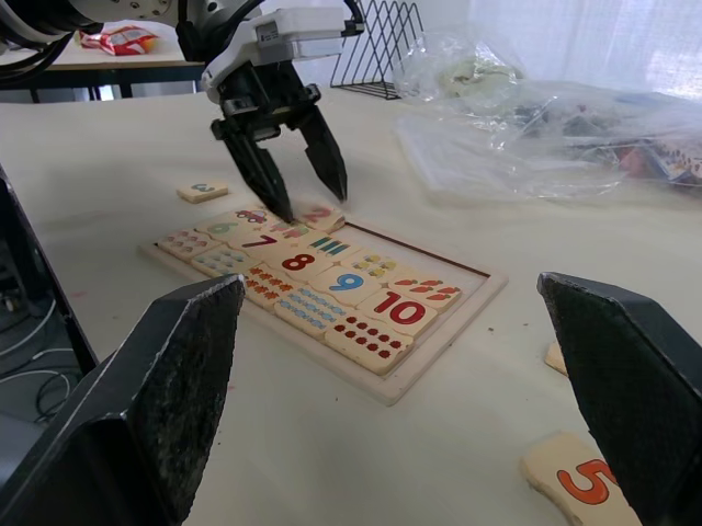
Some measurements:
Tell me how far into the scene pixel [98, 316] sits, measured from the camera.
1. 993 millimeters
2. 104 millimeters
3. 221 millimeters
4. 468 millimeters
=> 3
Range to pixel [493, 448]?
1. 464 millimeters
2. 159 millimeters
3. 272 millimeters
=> 2
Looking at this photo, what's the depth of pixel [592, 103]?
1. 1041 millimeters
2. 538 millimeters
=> 2
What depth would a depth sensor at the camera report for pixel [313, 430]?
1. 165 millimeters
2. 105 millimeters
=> 1
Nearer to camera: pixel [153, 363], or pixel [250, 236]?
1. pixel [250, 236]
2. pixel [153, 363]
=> 2
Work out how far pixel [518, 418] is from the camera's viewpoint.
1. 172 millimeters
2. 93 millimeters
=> 1
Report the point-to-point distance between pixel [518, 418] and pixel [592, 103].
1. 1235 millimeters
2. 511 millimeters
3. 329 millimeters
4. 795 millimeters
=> 2
